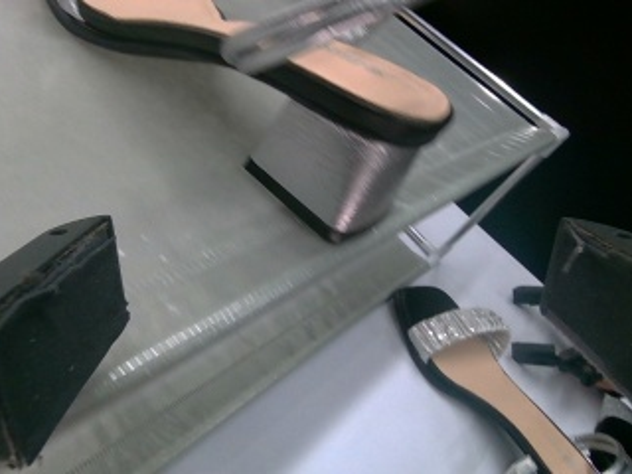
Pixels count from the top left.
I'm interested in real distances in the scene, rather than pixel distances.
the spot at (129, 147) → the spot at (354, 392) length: 267 mm
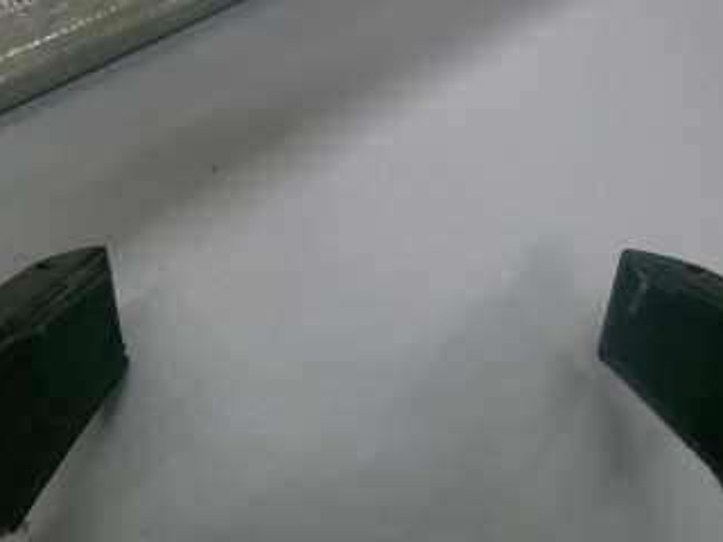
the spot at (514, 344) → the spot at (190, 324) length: 68 mm
